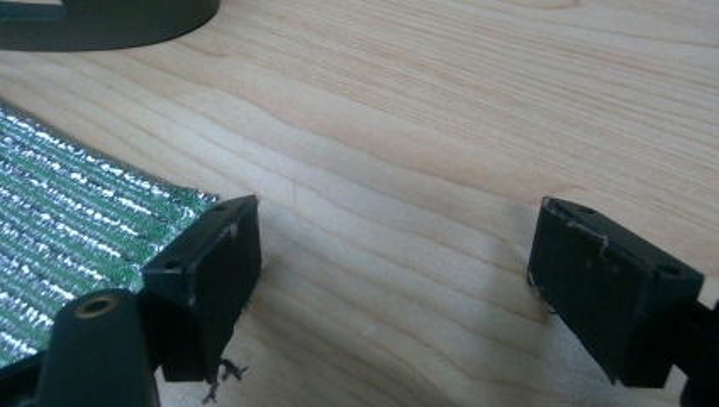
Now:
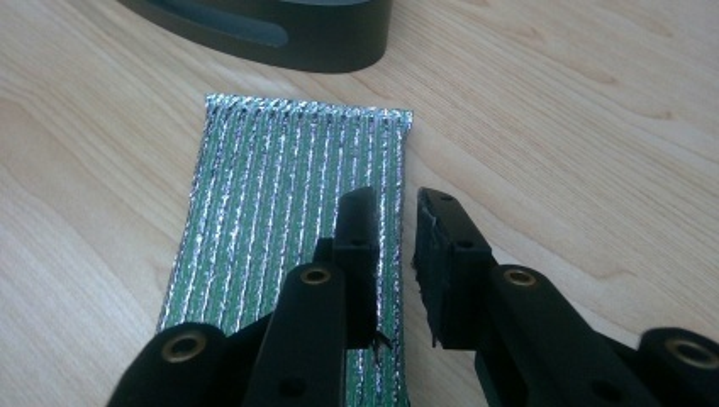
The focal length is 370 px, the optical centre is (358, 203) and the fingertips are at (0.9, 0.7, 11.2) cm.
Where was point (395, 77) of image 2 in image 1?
[232, 32]
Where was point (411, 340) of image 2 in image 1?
[270, 362]
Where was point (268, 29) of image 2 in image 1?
[50, 6]
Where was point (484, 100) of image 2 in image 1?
[346, 33]
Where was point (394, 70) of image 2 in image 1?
[230, 25]
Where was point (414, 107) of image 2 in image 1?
[258, 58]
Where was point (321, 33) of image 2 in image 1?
out of view
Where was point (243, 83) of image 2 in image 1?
[32, 79]
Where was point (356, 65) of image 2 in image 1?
[180, 30]
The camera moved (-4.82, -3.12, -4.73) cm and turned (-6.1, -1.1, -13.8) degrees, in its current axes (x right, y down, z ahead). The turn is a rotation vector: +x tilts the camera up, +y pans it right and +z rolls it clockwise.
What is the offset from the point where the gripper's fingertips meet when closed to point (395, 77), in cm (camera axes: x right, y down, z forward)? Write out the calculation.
In image 1: (232, 32)
Lens distortion: small
Without the rotation = (232, 32) rotated by (6.1, 1.1, 13.8) degrees = (284, -43)
Parallax in y = -43 - 77 = -120 px
Pixels from centre = -43 - 203 = -246 px
Depth = (focal length * move down - pixels from centre * move ahead) / parallax = (370 * (-3.12) - (-246) * (-4.73)) / (-120) = (-1154.4 - 1163.58) / (-120) = -2317.98 / (-120) = 19.3 cm
Right of the camera = (x - centre x) * depth / focal length = (395 - 358) * 19.3 / 370 = 1.9 cm
Down from the camera = (y - centre y) * depth / focal length = (77 - 203) * 19.3 / 370 = -6.6 cm
From the fingertips = (right, down, depth) - fingertips = (1.9, -6.6, 19.3) - (0.9, 0.7, 11.2) = (1.0, -7.3, 8.1) cm
Would the fingertips close on that exact spot? no
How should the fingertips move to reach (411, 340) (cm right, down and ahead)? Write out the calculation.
In image 1: (270, 362)
Lens distortion: small
Without the rotation = (270, 362) rotated by (6.1, 1.1, 13.8) degrees = (251, 294)
Parallax in x = 251 - 411 = -160 px
Pixels from centre = 251 - 358 = -107 px
Depth = (focal length * move right - pixels from centre * move ahead) / parallax = (370 * (-4.82) - (-107) * (-4.73)) / (-160) = (-1783.4 - 506.11) / (-160) = -2289.51 / (-160) = 14.3 cm
Right of the camera = (x - centre x) * depth / focal length = (411 - 358) * 14.3 / 370 = 2.0 cm
Down from the camera = (y - centre y) * depth / focal length = (340 - 203) * 14.3 / 370 = 5.3 cm
From the fingertips = (right, down, depth) - fingertips = (2.0, 5.3, 14.3) - (0.9, 0.7, 11.2) = (1.1, 4.6, 3.1) cm
Would the fingertips close on that exact spot? no
